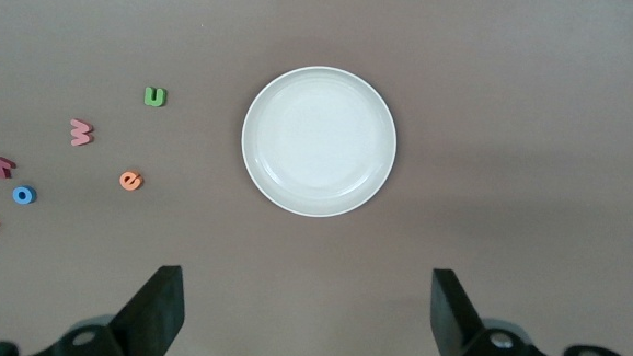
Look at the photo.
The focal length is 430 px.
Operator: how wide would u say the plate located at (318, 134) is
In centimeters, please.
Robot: about 19.8 centimeters
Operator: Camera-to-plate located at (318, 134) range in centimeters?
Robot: about 56.3 centimeters
